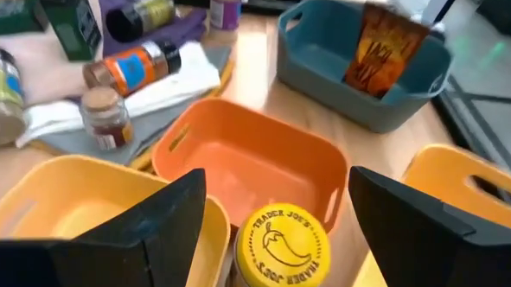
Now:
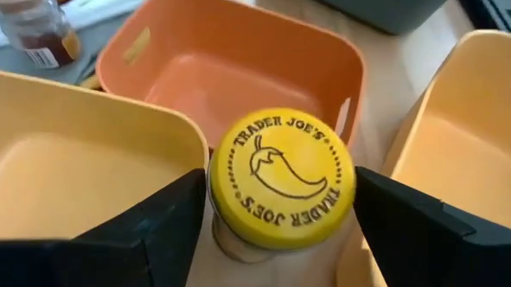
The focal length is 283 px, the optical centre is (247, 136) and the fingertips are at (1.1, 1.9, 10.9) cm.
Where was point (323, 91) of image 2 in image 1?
[319, 180]
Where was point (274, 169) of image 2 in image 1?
[278, 245]
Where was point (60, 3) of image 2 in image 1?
[123, 97]
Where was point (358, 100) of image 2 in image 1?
[342, 192]
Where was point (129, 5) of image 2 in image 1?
[172, 101]
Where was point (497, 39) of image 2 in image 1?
[446, 152]
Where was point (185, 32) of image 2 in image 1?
[213, 126]
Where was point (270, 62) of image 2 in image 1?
[279, 153]
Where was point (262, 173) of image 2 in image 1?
[270, 247]
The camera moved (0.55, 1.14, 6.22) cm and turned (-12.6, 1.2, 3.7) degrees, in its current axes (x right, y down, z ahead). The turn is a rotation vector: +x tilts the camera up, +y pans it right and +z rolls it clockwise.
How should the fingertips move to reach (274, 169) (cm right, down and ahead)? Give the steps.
In image 1: (278, 245)
Lens distortion: small
Without the rotation = (278, 245) rotated by (12.6, -1.2, -3.7) degrees = (275, 176)
Parallax in y = 176 - 169 = 7 px, too small to triangulate
Depth by eye: about 9.1 cm
Right of the camera = (x - centre x) * depth / focal length = (274 - 247) * 9.1 / 283 = 0.9 cm
Down from the camera = (y - centre y) * depth / focal length = (169 - 136) * 9.1 / 283 = 1.1 cm
From the fingertips = (right, down, depth) - fingertips = (0.9, 1.1, 9.1) - (1.1, 1.9, 10.9) = (-0.2, -0.8, -1.8) cm
Is that point where the fingertips would close? maybe
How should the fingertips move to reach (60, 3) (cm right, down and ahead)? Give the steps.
In image 1: (123, 97)
Lens distortion: small
Without the rotation = (123, 97) rotated by (12.6, -1.2, -3.7) degrees = (104, 39)
Parallax in x = 104 - 60 = 44 px
Pixels from centre = 104 - 247 = -143 px
Depth = (focal length * move right - pixels from centre * move ahead) / parallax = (283 * 0.55 - (-143) * 6.22) / 44 = (155.65 - (-889.46)) / 44 = 1045.11 / 44 = 23.8 cm
Right of the camera: about -15.8 cm
Down from the camera: about -11.4 cm
From the fingertips = (right, down, depth) - fingertips = (-15.8, -11.4, 23.8) - (1.1, 1.9, 10.9) = (-16.9, -13.3, 12.9) cm
Is that point where the fingertips would close? no
